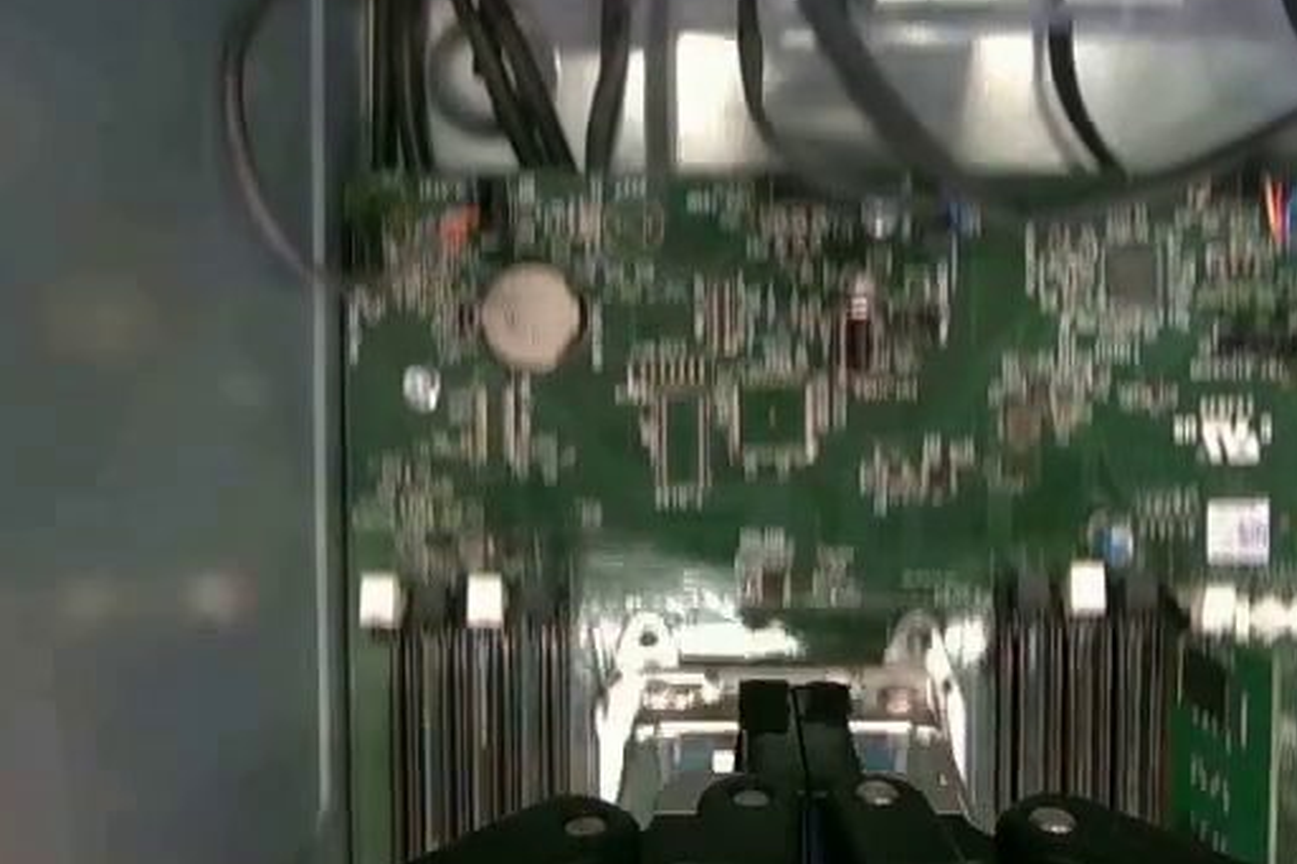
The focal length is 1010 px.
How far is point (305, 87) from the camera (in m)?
0.195
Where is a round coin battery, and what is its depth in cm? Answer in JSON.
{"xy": [530, 315], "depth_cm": 20.1}
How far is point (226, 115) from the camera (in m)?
0.164
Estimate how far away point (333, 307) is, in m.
0.205
